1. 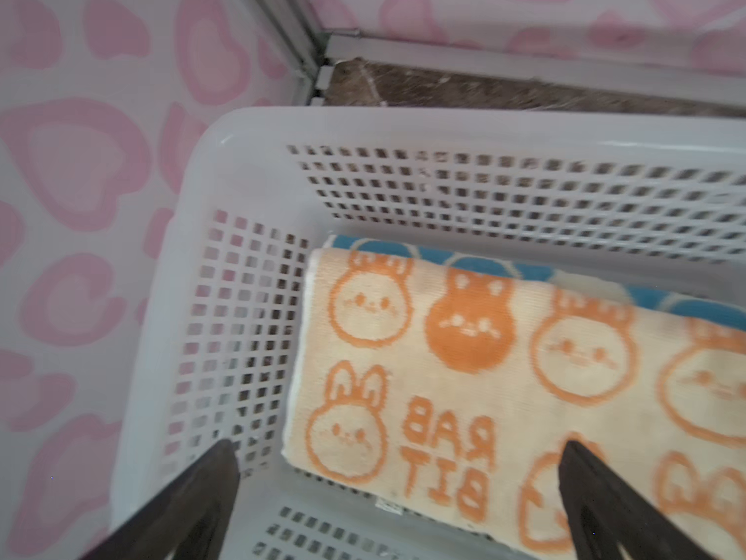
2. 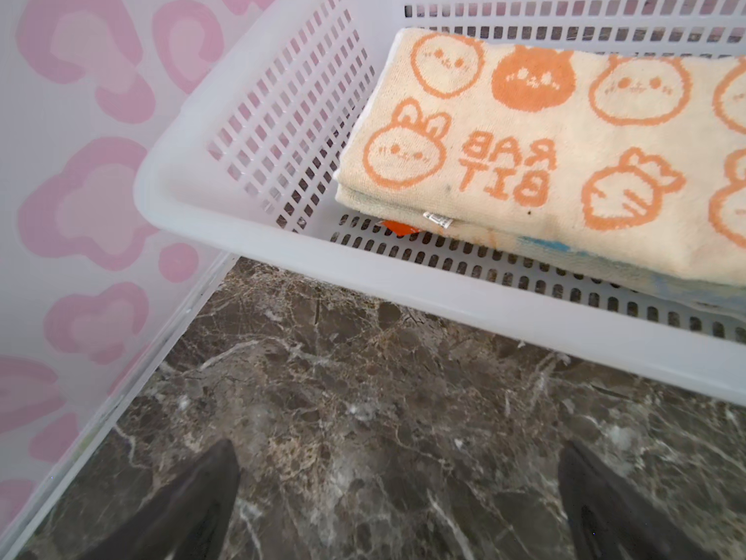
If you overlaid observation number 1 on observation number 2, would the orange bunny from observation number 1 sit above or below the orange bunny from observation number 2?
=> below
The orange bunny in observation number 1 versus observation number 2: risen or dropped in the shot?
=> dropped
